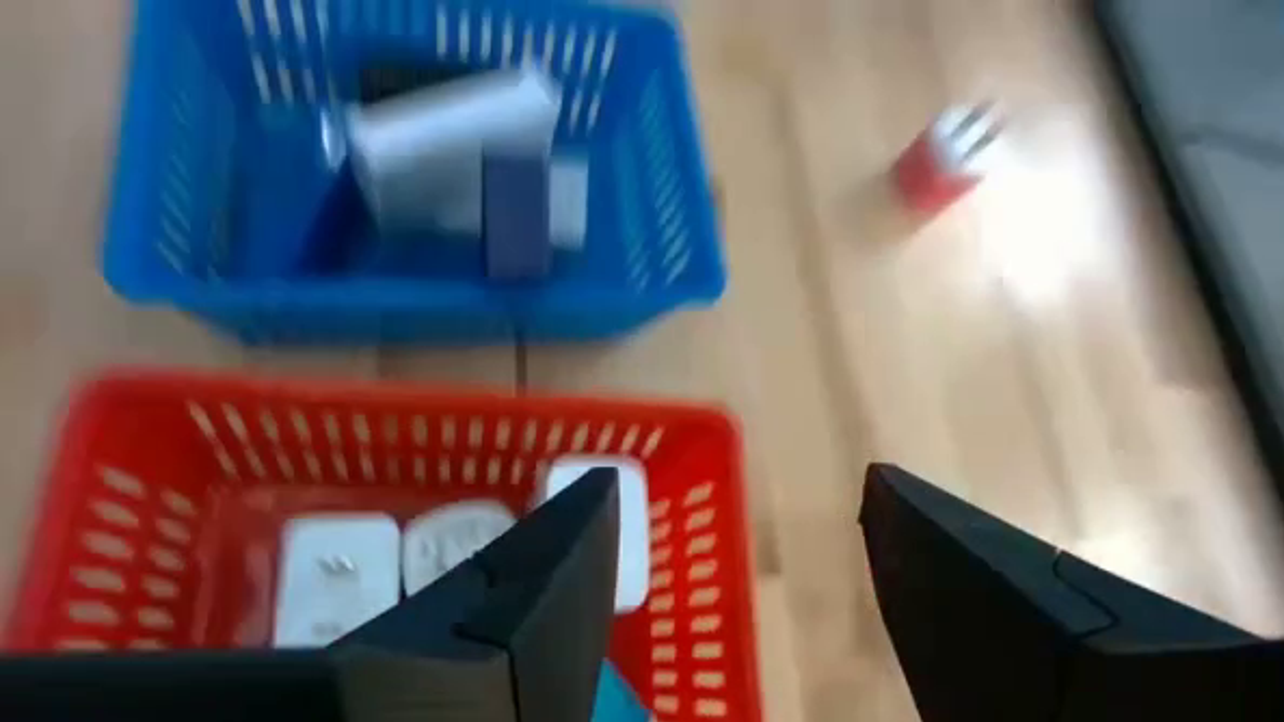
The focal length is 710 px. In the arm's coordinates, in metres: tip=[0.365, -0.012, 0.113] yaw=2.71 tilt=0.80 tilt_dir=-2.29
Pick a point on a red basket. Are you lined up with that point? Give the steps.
Red basket: pixel (184, 446)
Where the gripper would land if lowered straight down: (638, 574)
Gap right in the image ≈ -0.113 m
Gap up in the image ≈ 0.028 m
Image right, in the arm's axes = (cos(yaw), sin(yaw)) = (cos(2.71), sin(2.71)) = (-0.908, 0.418)
Image up, in the arm's axes = (-sin(yaw), cos(yaw)) = (-0.418, -0.908)
Move = gap right · image right + gap up · image up = -0.113 · (-0.908, 0.418) + 0.028 · (-0.418, -0.908) = (0.091, -0.073) m
Goal = tip + move = (0.365, -0.012) + (0.091, -0.073) = (0.456, -0.085) m
Distance to move = √(0.091² + (-0.073)²) = 0.117 m
Lined up (within 0.02 m)? 0.117 ≥ 0.02, so no
